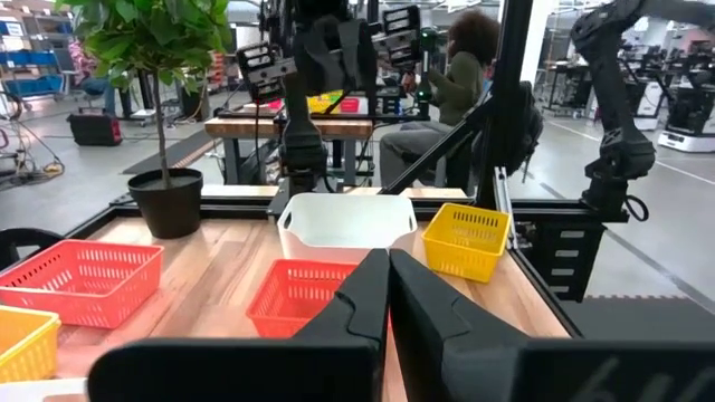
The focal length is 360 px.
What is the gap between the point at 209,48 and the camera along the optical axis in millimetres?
557

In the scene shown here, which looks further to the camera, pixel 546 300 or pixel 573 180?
pixel 573 180

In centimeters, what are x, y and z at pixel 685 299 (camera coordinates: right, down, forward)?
(171.2, 50.3, 188.4)

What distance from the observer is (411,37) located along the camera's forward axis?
1.110 feet

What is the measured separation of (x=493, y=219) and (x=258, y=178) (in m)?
1.697

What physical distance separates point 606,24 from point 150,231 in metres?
0.878

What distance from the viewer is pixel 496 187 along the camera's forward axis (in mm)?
662

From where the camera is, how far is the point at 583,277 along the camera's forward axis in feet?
2.410

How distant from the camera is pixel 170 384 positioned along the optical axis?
3.4 cm

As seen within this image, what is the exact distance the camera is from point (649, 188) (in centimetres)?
345.0

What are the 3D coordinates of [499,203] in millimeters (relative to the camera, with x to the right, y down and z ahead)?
(253, -1, 654)

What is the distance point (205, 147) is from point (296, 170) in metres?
3.618

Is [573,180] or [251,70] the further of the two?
[573,180]

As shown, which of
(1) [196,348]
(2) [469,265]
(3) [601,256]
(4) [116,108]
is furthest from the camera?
(4) [116,108]

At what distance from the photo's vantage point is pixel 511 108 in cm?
62.9

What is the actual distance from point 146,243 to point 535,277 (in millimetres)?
628

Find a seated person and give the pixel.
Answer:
(457, 77)

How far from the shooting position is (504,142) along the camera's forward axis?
65.2cm
